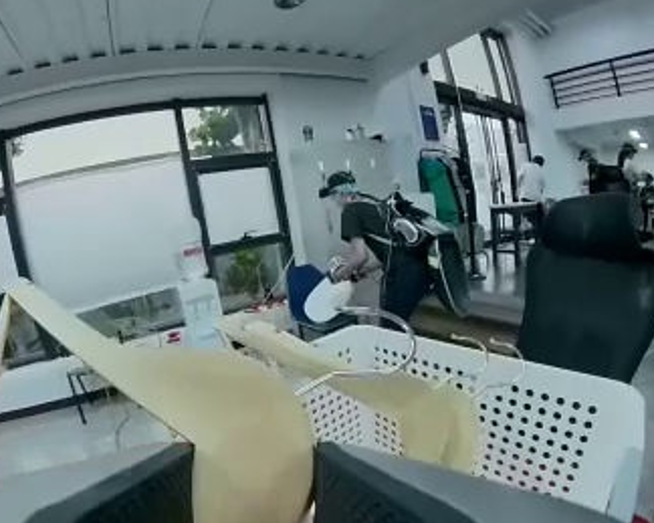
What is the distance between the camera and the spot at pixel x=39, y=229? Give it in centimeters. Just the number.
204
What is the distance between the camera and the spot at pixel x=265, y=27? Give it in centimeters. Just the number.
237
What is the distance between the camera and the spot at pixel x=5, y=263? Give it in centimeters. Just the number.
184
